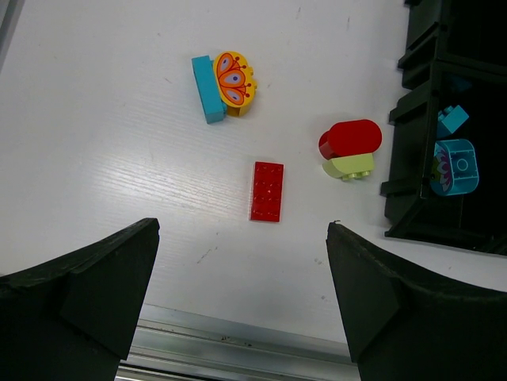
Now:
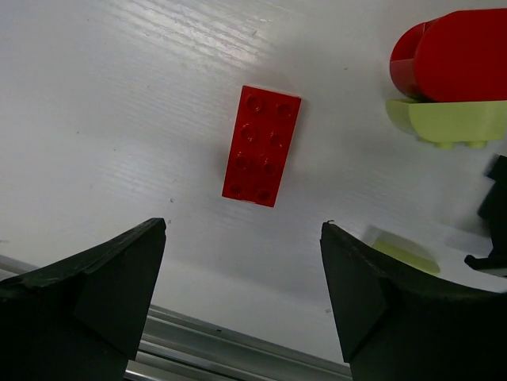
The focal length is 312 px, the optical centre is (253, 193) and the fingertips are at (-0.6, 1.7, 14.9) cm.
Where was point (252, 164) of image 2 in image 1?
[264, 199]
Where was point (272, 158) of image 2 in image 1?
[274, 194]
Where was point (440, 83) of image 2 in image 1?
[342, 149]
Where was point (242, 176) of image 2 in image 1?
[260, 205]
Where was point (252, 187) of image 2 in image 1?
[266, 211]
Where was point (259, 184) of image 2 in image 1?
[270, 209]
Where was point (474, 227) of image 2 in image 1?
[386, 223]
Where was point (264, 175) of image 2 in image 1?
[272, 203]
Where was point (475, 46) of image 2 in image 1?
[350, 134]
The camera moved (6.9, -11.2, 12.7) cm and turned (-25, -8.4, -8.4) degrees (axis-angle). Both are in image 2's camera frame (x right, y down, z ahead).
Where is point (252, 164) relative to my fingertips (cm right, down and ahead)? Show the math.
Match in image 1: (264, 199)
Lens distortion: small
Corrected for the turn = (264, 199) rotated by (25, 8.4, 8.4) degrees = (324, 59)
Disparity in y = 59 - 164 = -105 px
Pixels from centre = 59 - 193 = -134 px
Depth = (focal length * move down - pixels from centre * move ahead) / disparity = (312 * (-11.2) - (-134) * 12.7) / (-105) = (-3494.4 - (-1701.8)) / (-105) = -1792.6 / (-105) = 17.1 cm
Right of the camera = (x - centre x) * depth / focal length = (252 - 253) * 17.1 / 312 = -0.1 cm
Down from the camera = (y - centre y) * depth / focal length = (164 - 193) * 17.1 / 312 = -1.6 cm
Offset = (right, down, depth) - fingertips = (-0.1, -1.6, 17.1) - (-0.6, 1.7, 14.9) = (0.5, -3.3, 2.2) cm
Would the fingertips close on that exact spot? no
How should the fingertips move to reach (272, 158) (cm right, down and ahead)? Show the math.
Match in image 1: (274, 194)
Lens distortion: small
Corrected for the turn = (274, 194) rotated by (25, 8.4, 8.4) degrees = (336, 55)
Disparity in y = 55 - 158 = -103 px
Pixels from centre = 55 - 193 = -138 px
Depth = (focal length * move down - pixels from centre * move ahead) / disparity = (312 * (-11.2) - (-138) * 12.7) / (-103) = (-3494.4 - (-1752.6)) / (-103) = -1741.8 / (-103) = 16.9 cm
Right of the camera = (x - centre x) * depth / focal length = (272 - 253) * 16.9 / 312 = 1.0 cm
Down from the camera = (y - centre y) * depth / focal length = (158 - 193) * 16.9 / 312 = -1.9 cm
Offset = (right, down, depth) - fingertips = (1.0, -1.9, 16.9) - (-0.6, 1.7, 14.9) = (1.6, -3.6, 2.0) cm
Would the fingertips close on that exact spot? no
